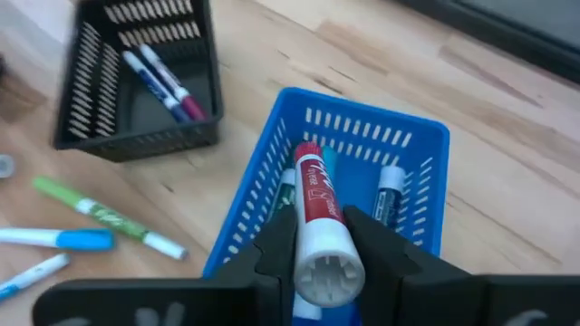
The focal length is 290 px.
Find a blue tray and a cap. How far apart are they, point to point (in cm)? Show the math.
Blue tray: pixel (379, 137), depth ≈ 20.6 cm
Cap: pixel (154, 240), depth ≈ 20.5 cm
Gap in the image plane ≈ 17.3 cm
Depth gap = 20.6 - 20.5 = 0.1 cm
Distance = √(gap in the image plane² + depth gap²) = √(17.3² + 0.1²) = 17.3 cm
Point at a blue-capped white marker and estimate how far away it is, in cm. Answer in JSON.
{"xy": [87, 239], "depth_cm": 20.4}
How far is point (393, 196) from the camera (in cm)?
20.7
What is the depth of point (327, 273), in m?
0.077
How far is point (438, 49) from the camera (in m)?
0.295
